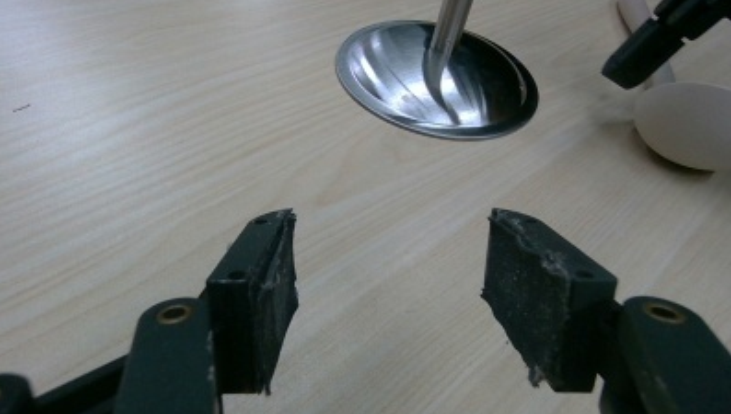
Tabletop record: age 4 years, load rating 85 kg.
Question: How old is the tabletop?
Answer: The tabletop is 4 years old.

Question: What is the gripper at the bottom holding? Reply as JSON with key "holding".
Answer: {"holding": null}

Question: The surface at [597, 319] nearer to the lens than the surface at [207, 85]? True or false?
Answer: true

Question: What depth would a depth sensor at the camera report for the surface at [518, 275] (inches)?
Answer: 3.4 inches

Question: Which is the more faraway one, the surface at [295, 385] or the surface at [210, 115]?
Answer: the surface at [210, 115]

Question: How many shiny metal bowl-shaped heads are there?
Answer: Just one

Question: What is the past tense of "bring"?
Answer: Brought

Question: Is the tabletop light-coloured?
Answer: Yes, the tabletop is light-coloured.

